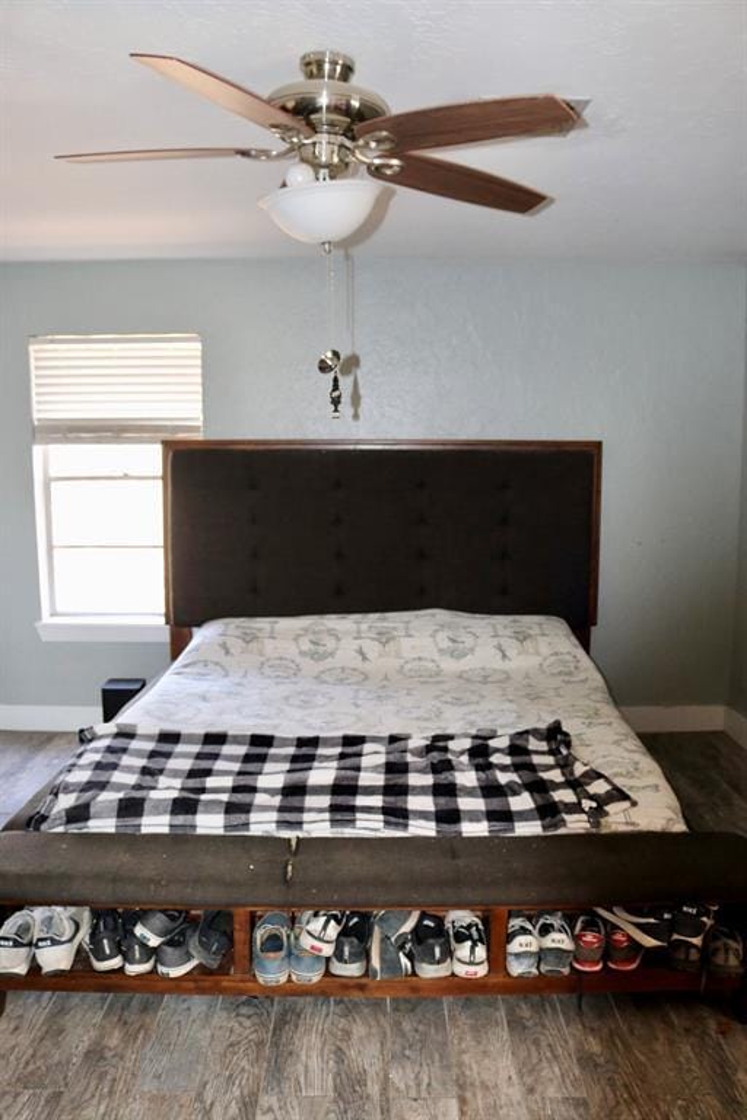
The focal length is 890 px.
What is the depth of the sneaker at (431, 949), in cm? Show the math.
Edge pixels: (428, 913), (433, 979)
Actual size parallel to the image plane ≈ 15.8 cm
Size in pixels = √((433 - 428)² + (979 - 913)²) = 66 px
Distance from the camera = focal length × actual size / size in pixels = 890 × 15.8 / 66 = 213.1 cm
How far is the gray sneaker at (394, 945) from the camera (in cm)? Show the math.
Edge pixels: (397, 909), (389, 980)
Actual size parallel to the image plane ≈ 17.1 cm
Size in pixels = √((397 - 389)² + (980 - 909)²) = 71 px
Distance from the camera = focal length × actual size / size in pixels = 890 × 17.1 / 71 = 214.4 cm
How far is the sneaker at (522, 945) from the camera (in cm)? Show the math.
Edge pixels: (522, 914), (522, 978)
Actual size parallel to the image plane ≈ 15.3 cm
Size in pixels = 978 - 914 = 64 px
Distance from the camera = focal length × actual size / size in pixels = 890 × 15.3 / 64 = 212.8 cm
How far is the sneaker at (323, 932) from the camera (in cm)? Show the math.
Edge pixels: (322, 911), (322, 957)
Actual size parallel to the image plane ≈ 11.1 cm
Size in pixels = 957 - 911 = 46 px
Distance from the camera = focal length × actual size / size in pixels = 890 × 11.1 / 46 = 214.8 cm
